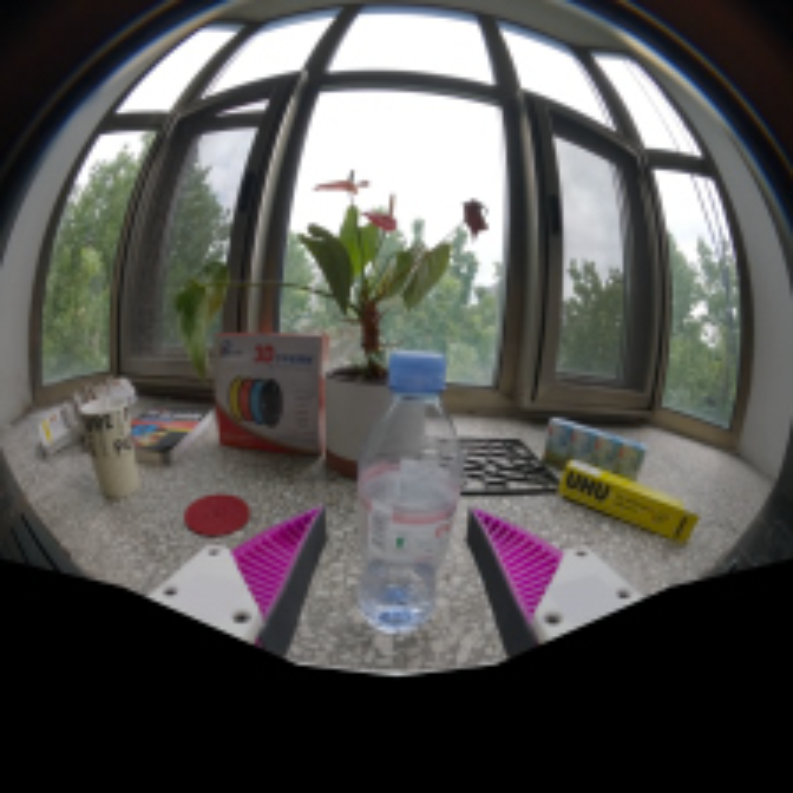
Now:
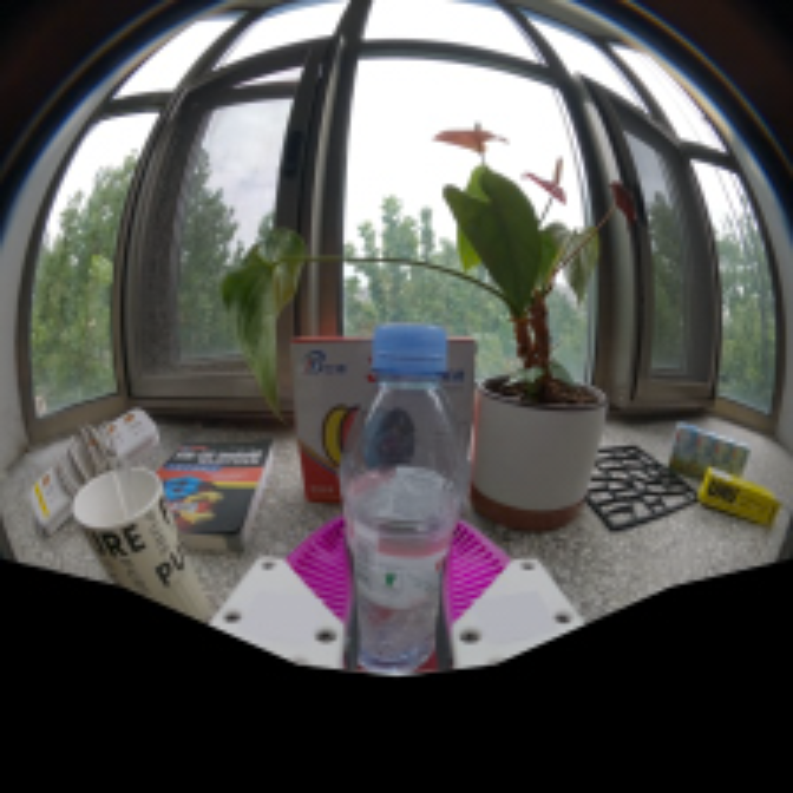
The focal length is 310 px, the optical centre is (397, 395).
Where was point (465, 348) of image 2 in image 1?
[315, 342]
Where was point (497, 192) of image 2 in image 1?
[323, 235]
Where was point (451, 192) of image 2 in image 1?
[303, 237]
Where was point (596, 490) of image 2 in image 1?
hidden
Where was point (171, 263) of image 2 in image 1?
[158, 270]
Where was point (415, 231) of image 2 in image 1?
hidden
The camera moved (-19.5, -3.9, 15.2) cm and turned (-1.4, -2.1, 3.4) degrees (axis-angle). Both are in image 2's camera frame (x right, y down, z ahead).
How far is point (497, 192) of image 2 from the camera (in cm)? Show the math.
Same point in image 1: (323, 235)
Lens distortion: too large to triangulate
Depth ≈ 23.0 cm
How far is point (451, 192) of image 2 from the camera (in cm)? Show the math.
Same point in image 1: (303, 237)
Lens distortion: too large to triangulate
Depth ≈ 25.7 cm
